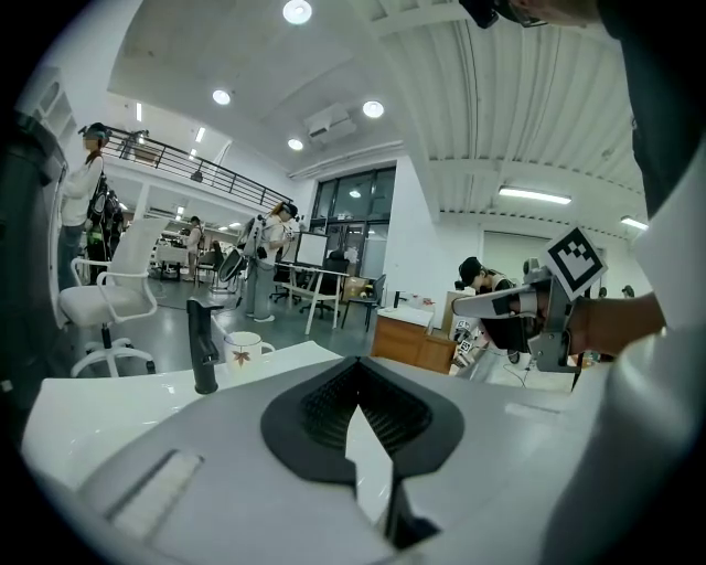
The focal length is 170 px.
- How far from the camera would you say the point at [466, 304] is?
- 6.8 inches.
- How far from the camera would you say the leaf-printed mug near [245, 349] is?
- 10.3 inches.
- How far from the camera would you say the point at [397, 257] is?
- 162.7 inches.
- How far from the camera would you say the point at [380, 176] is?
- 190.9 inches.
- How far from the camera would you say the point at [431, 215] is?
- 133.2 inches.
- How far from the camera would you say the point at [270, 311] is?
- 88.3 inches.
